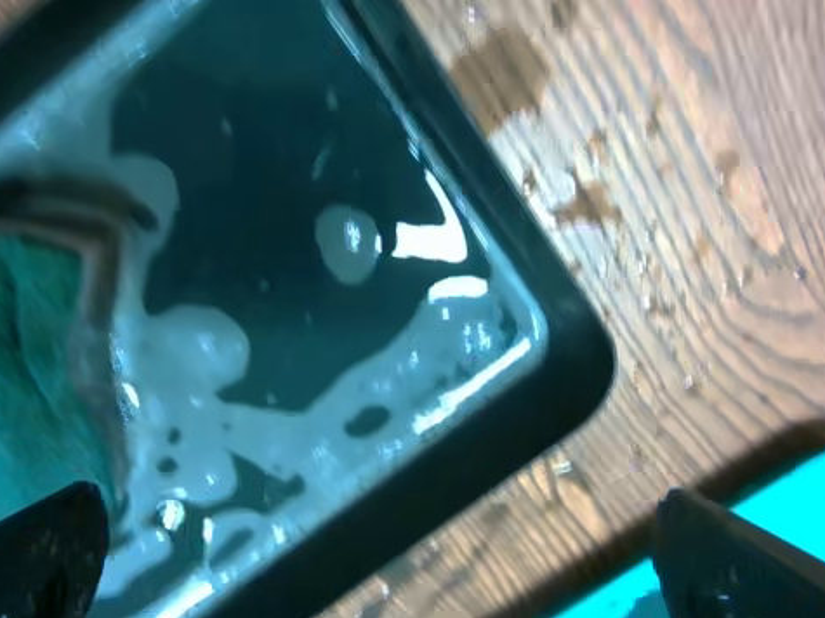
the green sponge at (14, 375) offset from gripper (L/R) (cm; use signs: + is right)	-11.3
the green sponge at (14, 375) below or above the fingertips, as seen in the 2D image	above
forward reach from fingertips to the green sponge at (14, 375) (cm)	7.6
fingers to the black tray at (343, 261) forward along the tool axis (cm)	11.1
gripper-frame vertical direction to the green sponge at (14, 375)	down
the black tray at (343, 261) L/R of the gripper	left
